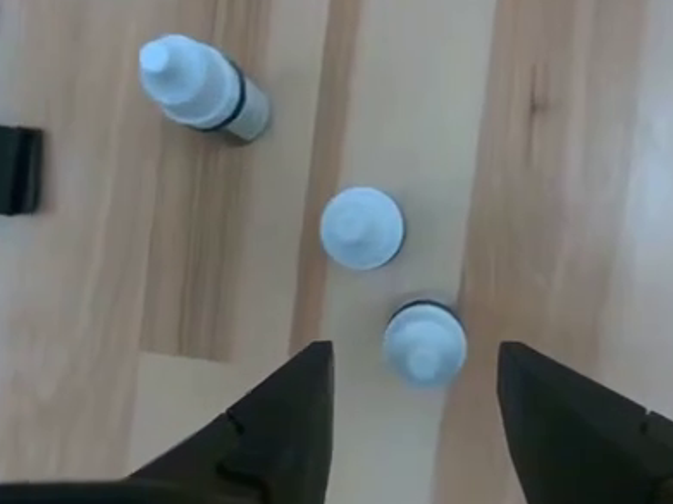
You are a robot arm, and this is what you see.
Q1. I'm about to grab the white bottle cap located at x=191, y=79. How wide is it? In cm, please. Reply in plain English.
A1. The white bottle cap located at x=191, y=79 is approximately 2.4cm in width.

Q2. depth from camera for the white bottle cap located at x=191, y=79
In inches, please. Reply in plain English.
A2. Measured from the camera, the white bottle cap located at x=191, y=79 is 4.5in away.

